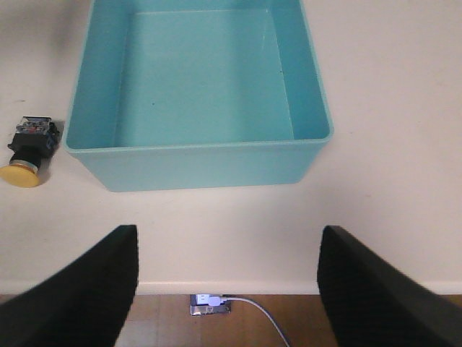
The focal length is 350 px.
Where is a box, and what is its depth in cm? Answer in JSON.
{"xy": [199, 93], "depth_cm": 46.0}
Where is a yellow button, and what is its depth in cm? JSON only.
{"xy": [16, 175], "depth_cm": 38.2}
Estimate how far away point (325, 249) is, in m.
0.11
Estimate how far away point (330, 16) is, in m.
0.54
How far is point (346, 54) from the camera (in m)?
0.50
